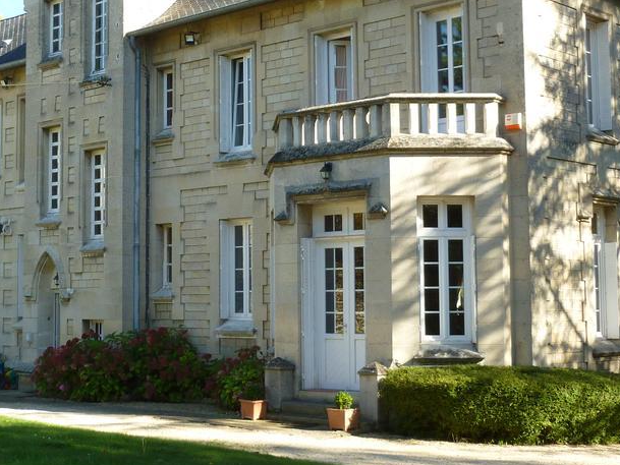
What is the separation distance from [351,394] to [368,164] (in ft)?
11.2

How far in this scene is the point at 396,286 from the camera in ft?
50.6

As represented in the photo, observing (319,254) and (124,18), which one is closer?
(319,254)

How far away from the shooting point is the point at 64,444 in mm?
11443

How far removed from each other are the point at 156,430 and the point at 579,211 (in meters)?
7.56

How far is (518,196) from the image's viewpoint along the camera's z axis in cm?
1598

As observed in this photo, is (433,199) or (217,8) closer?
(433,199)

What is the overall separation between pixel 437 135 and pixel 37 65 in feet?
35.2

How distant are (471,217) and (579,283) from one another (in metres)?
2.38

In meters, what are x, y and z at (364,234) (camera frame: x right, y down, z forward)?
(0.81, 0.03, 15.89)

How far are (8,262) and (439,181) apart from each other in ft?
40.3

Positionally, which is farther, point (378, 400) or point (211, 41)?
point (211, 41)

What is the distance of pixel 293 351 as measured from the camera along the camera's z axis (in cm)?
1663

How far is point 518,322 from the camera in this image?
52.2 ft

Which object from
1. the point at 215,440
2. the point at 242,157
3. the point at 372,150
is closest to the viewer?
the point at 215,440

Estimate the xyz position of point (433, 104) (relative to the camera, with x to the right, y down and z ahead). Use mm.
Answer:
(1816, -1906, 15858)

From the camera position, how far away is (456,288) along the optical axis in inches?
625

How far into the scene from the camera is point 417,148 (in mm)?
15529

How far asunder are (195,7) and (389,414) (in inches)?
377

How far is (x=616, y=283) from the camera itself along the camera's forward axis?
18.1m

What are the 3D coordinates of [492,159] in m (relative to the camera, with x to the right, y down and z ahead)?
(2.66, -1.08, 15.82)

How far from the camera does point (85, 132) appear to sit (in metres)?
21.5

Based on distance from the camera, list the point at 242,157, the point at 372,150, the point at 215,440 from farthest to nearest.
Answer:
1. the point at 242,157
2. the point at 372,150
3. the point at 215,440
